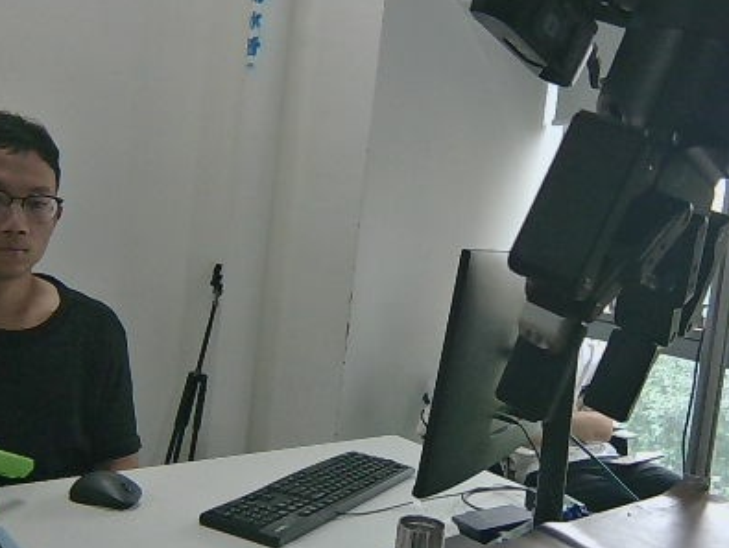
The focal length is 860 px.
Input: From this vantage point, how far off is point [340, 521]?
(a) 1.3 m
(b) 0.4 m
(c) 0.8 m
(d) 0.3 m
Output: a
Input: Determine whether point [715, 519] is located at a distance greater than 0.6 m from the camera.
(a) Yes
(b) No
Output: a
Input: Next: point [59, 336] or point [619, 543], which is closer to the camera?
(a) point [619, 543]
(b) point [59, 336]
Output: a
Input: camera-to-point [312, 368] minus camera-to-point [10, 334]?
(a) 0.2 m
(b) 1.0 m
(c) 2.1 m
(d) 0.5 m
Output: b
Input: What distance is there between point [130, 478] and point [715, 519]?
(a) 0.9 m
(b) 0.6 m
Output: a
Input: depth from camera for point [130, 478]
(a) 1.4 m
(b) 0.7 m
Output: a
